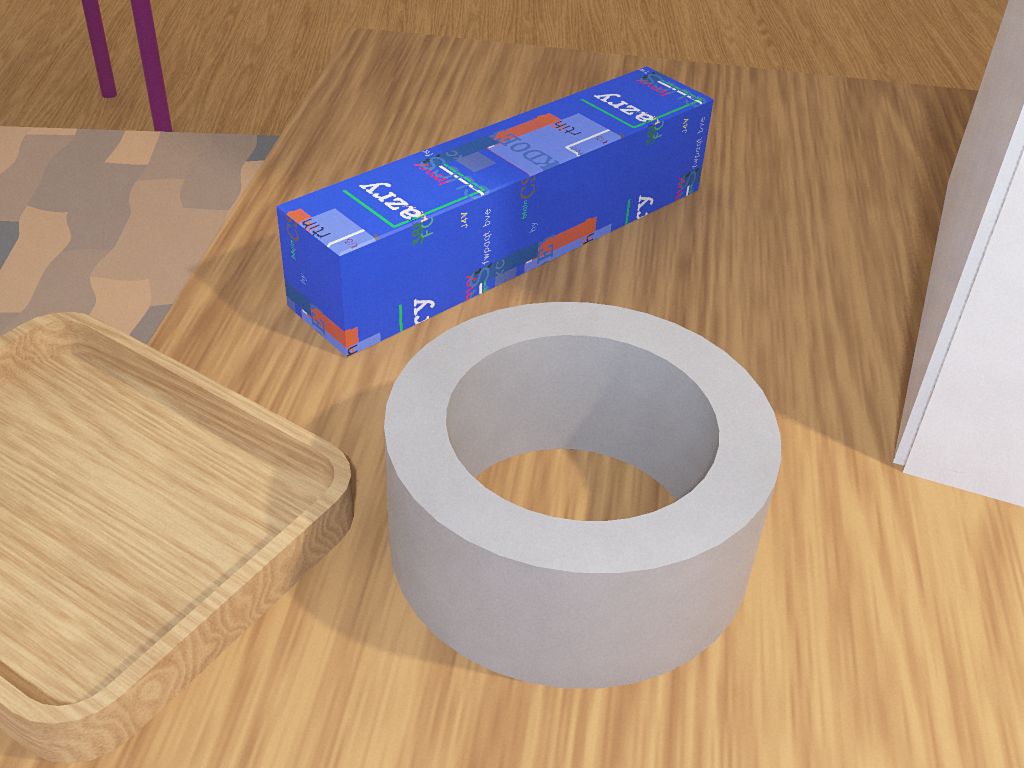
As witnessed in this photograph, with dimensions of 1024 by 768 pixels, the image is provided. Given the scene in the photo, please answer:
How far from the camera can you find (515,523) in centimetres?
28.4

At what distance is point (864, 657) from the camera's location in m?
0.32

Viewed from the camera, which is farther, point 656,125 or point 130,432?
point 656,125

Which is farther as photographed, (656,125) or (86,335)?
(656,125)

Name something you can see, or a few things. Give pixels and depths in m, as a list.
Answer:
- box (488, 206): 0.413 m

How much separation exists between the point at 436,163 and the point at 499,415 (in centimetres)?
11.8

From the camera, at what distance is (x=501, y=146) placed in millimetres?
435

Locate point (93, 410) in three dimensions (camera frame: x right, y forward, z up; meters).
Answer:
(-0.139, 0.375, -0.009)

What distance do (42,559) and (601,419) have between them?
0.568 ft

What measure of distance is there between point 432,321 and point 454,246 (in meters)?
0.03

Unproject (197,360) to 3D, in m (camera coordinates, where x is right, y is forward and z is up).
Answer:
(-0.112, 0.401, 0.008)

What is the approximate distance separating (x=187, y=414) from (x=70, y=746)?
0.13 m

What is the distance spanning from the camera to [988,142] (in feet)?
1.19

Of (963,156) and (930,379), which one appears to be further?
(963,156)

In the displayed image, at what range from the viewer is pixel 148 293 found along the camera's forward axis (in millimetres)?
431

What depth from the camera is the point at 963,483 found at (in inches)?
14.39

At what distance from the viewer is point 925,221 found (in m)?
0.49

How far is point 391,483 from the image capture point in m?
0.31
